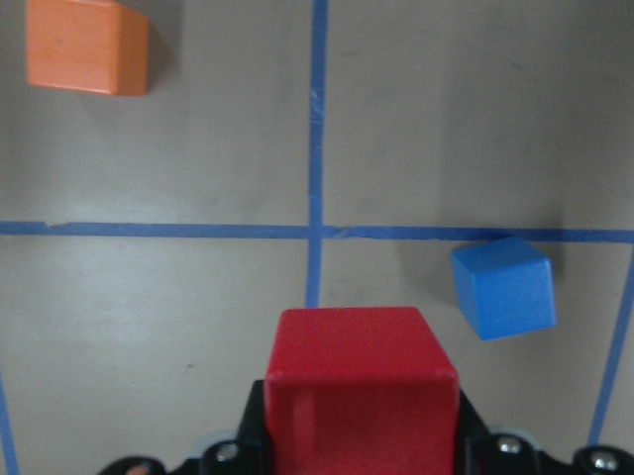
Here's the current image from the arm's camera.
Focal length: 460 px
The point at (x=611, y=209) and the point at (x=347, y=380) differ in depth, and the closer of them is the point at (x=347, y=380).
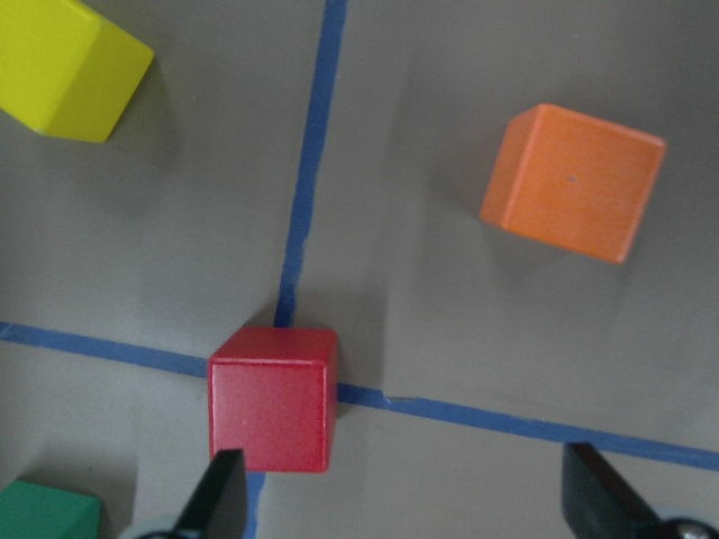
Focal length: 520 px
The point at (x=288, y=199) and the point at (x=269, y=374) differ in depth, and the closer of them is the point at (x=269, y=374).
